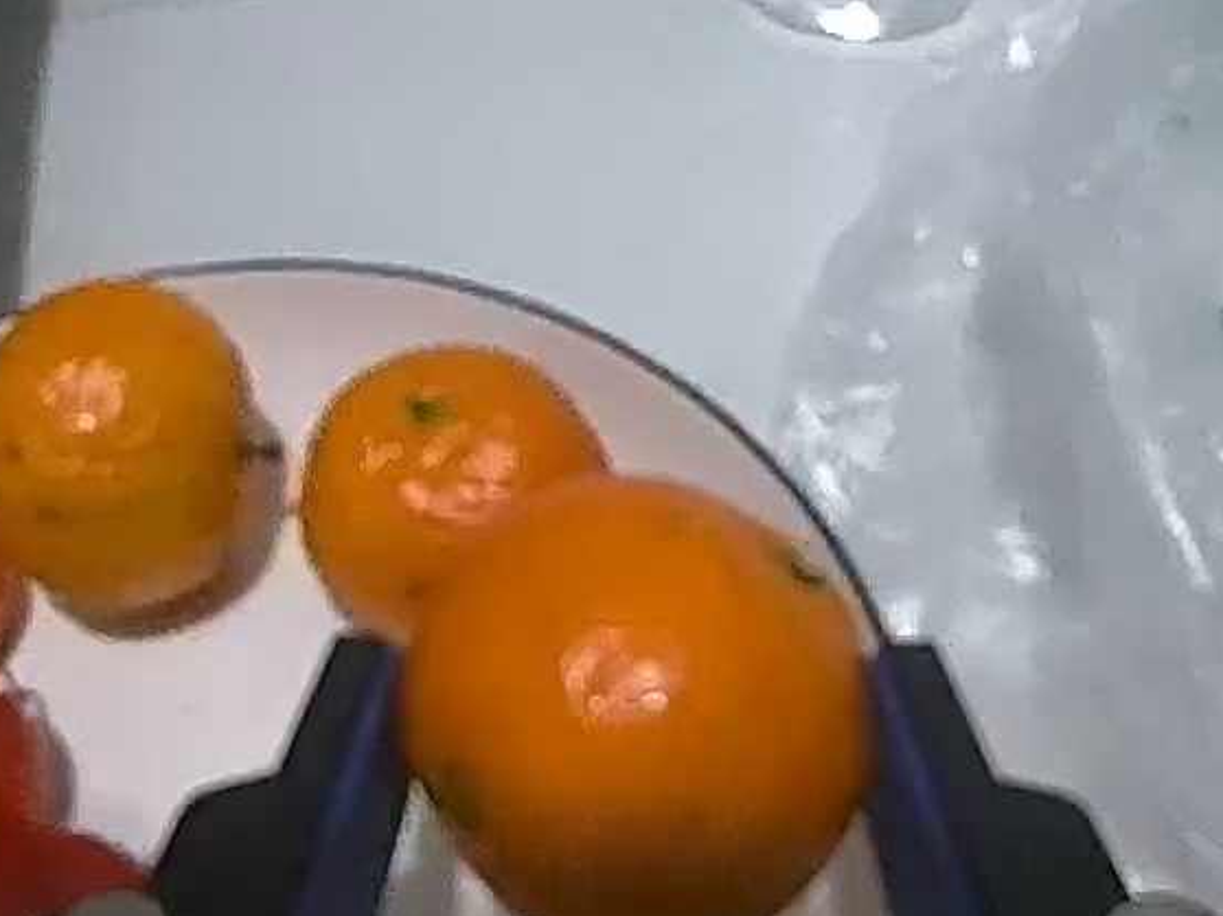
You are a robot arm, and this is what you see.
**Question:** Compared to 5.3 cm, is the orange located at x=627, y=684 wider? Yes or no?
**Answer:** No

